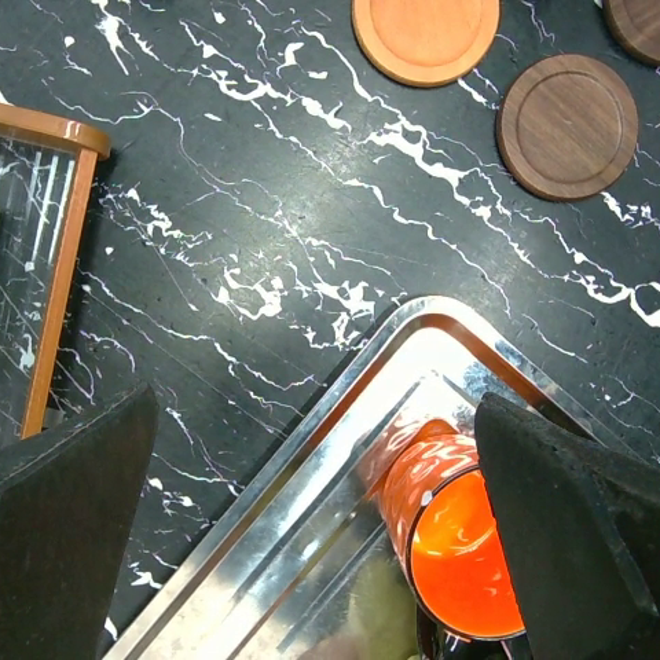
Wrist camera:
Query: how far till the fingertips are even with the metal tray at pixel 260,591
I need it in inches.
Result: Roughly 0.5 in ahead of the tips.
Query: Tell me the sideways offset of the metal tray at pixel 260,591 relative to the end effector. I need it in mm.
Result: 35 mm left.
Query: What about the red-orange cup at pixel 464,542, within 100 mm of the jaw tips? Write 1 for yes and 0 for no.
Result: 0
